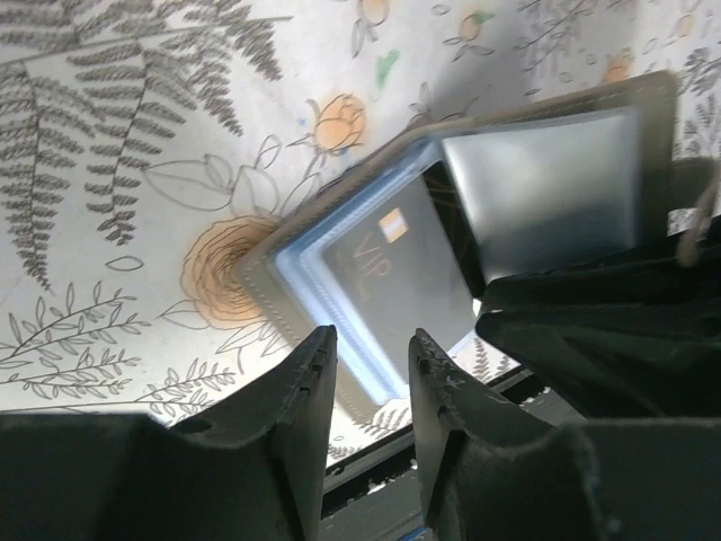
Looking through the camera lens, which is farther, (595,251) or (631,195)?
(595,251)

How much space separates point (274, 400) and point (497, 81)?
148 mm

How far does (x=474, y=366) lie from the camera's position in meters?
0.252

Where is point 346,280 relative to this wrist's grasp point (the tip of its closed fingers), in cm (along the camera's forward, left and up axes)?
(1.8, 0.8, 1.7)

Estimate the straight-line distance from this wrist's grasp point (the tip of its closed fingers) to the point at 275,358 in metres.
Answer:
0.051

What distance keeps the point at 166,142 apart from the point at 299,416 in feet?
0.293

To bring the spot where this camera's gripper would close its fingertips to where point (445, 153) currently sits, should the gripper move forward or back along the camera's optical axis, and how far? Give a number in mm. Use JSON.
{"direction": "forward", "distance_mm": 19}

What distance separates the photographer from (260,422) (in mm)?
76

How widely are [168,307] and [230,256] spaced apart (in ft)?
0.081

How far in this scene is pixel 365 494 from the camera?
0.251 metres

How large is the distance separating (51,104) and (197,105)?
0.034m

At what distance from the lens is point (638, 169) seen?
15.0 cm

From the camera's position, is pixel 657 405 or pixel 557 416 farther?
pixel 557 416

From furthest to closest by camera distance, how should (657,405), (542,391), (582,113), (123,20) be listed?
(542,391) > (657,405) > (582,113) > (123,20)

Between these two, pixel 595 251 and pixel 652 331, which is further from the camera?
pixel 595 251

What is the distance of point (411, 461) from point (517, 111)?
191 mm

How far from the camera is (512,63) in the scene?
0.180 metres

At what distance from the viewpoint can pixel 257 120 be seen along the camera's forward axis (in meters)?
0.142

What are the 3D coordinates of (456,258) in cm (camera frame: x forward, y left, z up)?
(19.2, -3.8, 0.5)

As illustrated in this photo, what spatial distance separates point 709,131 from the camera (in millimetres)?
271

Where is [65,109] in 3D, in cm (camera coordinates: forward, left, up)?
(11.9, 7.1, 3.9)

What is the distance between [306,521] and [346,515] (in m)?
0.181

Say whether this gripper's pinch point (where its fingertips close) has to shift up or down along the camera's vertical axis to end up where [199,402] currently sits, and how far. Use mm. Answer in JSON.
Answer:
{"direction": "down", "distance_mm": 27}

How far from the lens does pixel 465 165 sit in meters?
0.169

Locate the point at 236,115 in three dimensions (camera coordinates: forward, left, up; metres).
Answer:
(0.139, 0.035, 0.044)

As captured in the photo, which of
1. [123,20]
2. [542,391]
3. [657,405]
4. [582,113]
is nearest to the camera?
[123,20]

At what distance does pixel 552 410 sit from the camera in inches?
12.44
